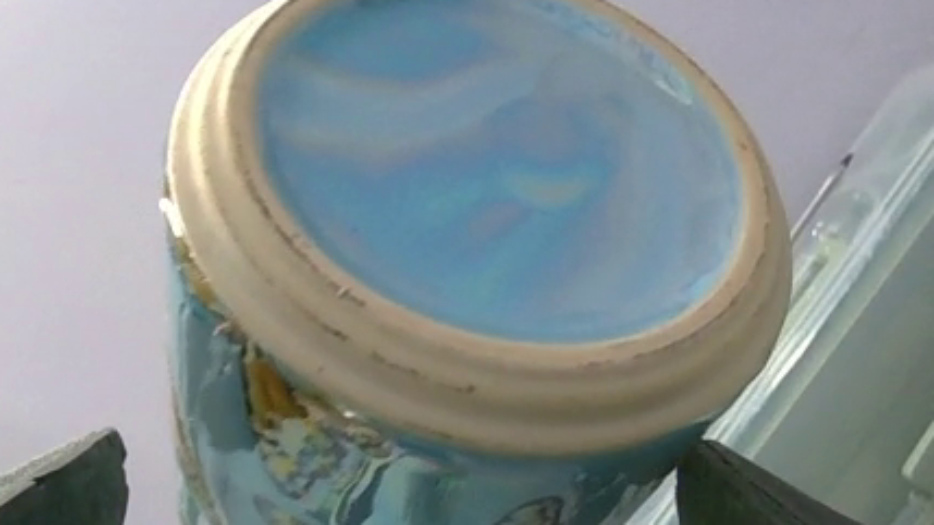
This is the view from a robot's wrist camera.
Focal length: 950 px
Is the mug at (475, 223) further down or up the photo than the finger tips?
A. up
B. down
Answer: A. up
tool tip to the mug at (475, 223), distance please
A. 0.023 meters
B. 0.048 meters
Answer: B. 0.048 meters
